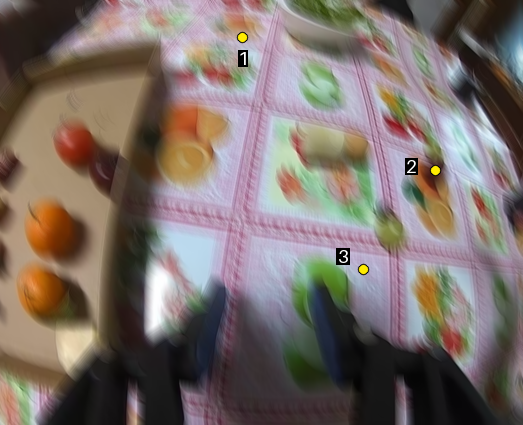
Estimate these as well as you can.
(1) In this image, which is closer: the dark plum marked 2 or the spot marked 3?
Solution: the spot marked 3
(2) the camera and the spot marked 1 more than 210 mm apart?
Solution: yes
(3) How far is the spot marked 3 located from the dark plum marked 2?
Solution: 138 mm
